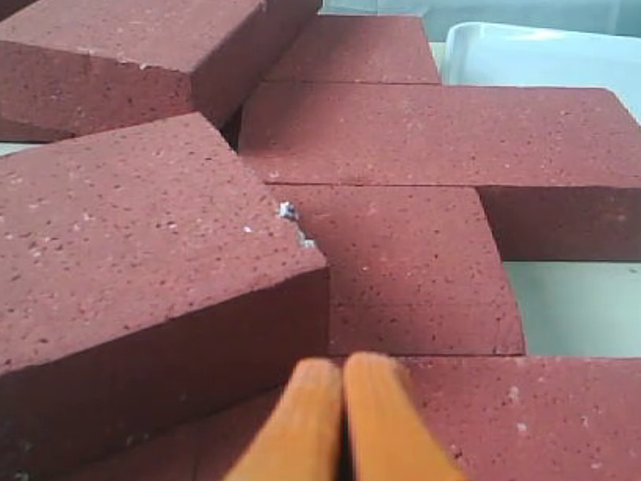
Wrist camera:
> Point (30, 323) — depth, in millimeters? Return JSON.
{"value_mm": 235}
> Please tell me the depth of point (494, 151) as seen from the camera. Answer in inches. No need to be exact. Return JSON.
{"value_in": 17}
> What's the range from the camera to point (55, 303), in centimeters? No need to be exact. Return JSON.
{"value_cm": 24}
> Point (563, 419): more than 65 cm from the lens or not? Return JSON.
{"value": false}
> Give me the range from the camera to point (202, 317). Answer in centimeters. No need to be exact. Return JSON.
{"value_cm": 24}
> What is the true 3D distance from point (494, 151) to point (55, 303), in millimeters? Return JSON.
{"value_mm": 263}
